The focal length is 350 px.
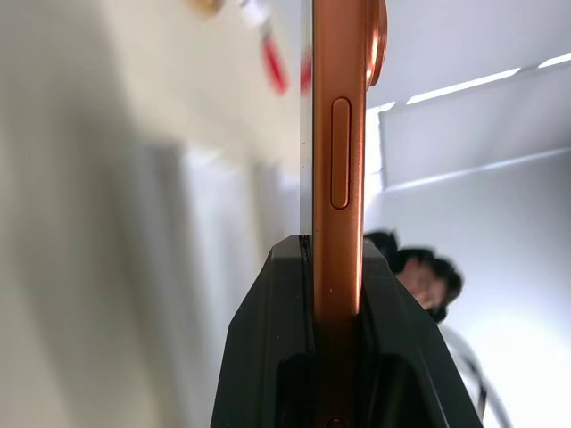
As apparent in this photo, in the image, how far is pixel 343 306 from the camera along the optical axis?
0.211ft

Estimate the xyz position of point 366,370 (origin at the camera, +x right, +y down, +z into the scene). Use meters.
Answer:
(0.014, 0.027, 0.061)

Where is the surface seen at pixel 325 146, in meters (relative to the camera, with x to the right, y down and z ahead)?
(0.007, -0.013, 0.063)

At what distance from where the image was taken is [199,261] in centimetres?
22.8

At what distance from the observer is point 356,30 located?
6.2 cm

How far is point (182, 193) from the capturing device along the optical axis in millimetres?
226

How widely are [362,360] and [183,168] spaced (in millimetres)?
198

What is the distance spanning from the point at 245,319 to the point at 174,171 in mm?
176

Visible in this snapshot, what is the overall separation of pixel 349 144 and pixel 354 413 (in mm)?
51

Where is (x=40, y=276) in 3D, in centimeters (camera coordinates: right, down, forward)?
(-8.6, 2.1, 12.2)

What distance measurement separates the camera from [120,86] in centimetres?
19.1

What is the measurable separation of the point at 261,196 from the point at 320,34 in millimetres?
329

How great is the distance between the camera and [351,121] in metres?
0.06

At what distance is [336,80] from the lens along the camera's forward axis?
63mm

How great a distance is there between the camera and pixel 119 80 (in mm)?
191

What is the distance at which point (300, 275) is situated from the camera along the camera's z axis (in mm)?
74

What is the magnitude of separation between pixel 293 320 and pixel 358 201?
0.079ft
